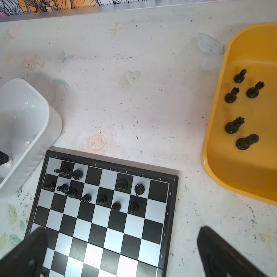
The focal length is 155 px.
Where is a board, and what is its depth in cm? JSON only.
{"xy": [97, 230], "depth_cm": 28.7}
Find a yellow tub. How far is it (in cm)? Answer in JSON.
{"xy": [217, 143], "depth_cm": 27.7}
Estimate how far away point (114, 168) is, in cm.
30.1
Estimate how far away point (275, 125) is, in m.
0.261
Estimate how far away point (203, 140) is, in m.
0.288
